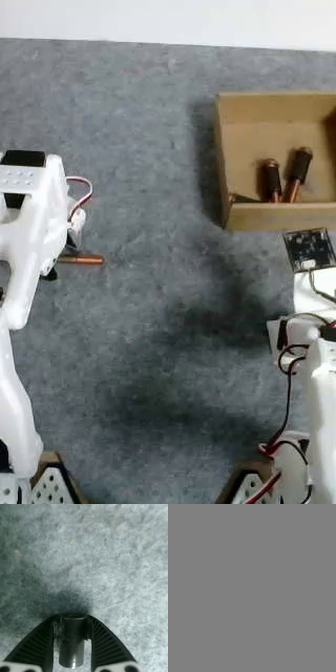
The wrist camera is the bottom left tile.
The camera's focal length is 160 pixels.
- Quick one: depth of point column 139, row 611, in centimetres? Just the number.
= 11.4
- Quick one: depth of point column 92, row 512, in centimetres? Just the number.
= 10.2
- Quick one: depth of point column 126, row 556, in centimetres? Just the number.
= 10.6
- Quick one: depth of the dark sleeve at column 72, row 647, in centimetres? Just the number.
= 10.1
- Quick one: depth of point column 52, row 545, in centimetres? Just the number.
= 10.2
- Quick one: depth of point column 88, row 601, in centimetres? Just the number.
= 11.2
